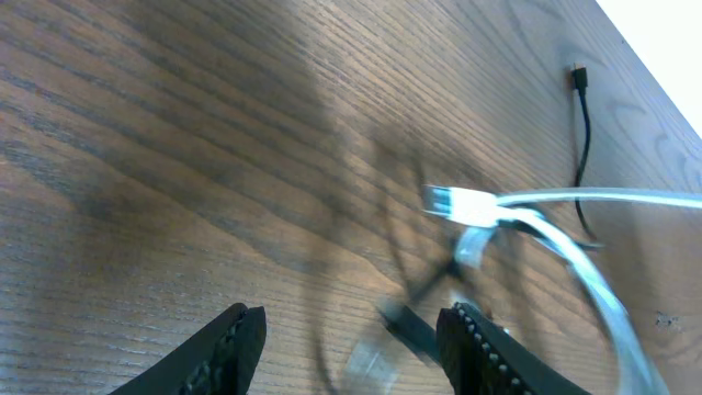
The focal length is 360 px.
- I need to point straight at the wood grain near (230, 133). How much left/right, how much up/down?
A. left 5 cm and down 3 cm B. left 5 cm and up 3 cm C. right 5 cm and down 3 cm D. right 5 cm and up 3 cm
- B
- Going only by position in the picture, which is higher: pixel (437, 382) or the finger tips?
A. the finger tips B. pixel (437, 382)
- A
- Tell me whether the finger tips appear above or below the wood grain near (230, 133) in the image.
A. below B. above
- A
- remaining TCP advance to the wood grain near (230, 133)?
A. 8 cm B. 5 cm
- A
